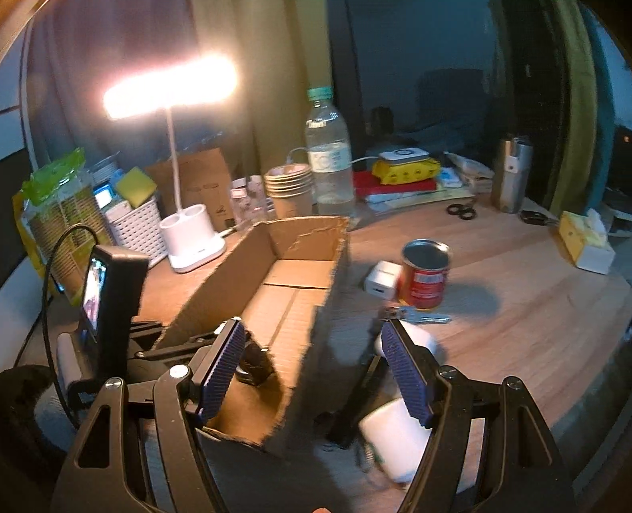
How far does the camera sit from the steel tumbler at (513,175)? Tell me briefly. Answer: From the viewpoint of this photo, the steel tumbler at (513,175) is 0.332 meters away.
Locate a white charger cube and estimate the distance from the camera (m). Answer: (381,278), 0.275 meters
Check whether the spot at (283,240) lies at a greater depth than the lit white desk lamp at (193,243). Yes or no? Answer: No
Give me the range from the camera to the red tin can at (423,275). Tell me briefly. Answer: The range from the camera to the red tin can at (423,275) is 0.224 meters.
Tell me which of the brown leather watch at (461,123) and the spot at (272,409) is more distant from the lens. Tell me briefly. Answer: I don't see a brown leather watch.
